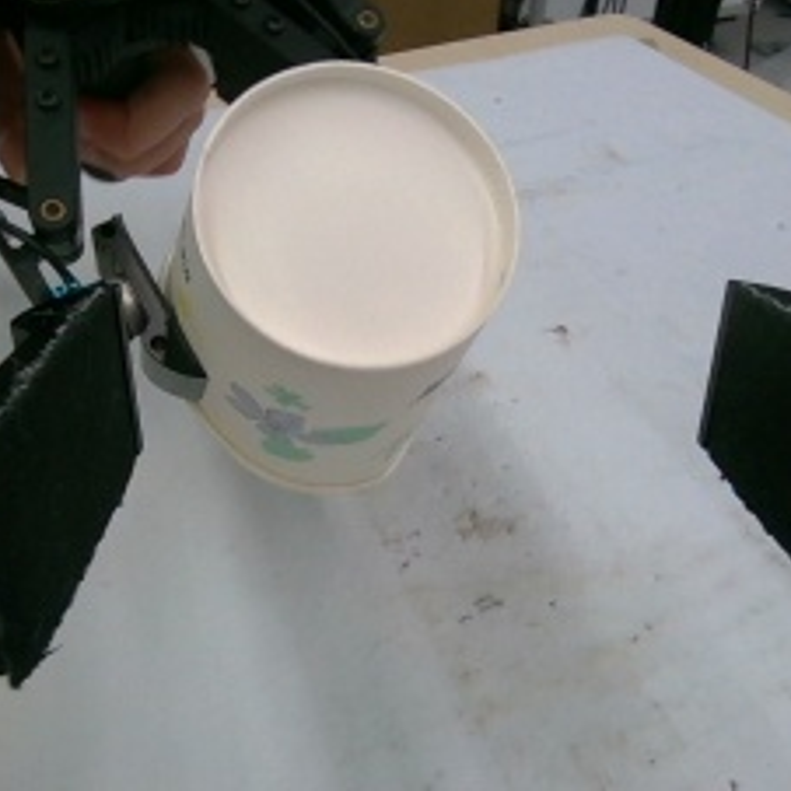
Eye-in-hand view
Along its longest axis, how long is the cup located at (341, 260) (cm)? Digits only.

8.6

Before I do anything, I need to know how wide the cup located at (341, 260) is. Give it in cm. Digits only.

5.8

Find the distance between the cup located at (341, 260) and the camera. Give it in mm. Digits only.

141

